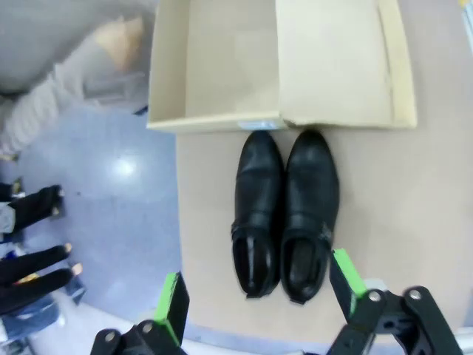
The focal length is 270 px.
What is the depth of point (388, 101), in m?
0.37
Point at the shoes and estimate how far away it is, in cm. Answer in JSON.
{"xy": [307, 200], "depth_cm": 38.5}
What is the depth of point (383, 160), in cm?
39.5
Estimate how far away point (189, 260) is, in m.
0.53
